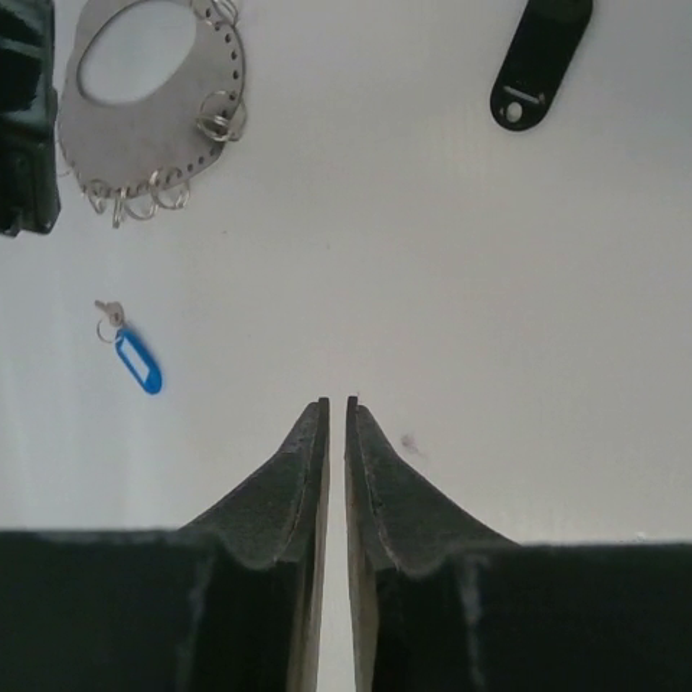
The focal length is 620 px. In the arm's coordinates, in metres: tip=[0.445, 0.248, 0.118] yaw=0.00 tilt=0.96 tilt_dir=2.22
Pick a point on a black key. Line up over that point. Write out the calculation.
Black key: pixel (541, 58)
Spot straight below the gripper: (524, 353)
Offset right in the image: about 0.003 m
Offset up in the image: about 0.100 m
Image right, in the arm's axes = (cos(yaw), sin(yaw)) = (cos(0.00), sin(0.00)) = (1.000, 0.000)
Image up, in the arm's axes = (-sin(yaw), cos(yaw)) = (0.000, 1.000)
Move = offset right * image right + offset up * image up = 0.003 * (1.000, 0.000) + 0.100 * (0.000, 1.000) = (0.003, 0.100) m
Goal = tip + move = (0.445, 0.248) + (0.003, 0.100) = (0.448, 0.348) m
Distance to move = sqrt(0.003^2 + 0.100^2) = 0.100 m
Lined up already (within 0.02 m)? 0.100 >= 0.02, so no
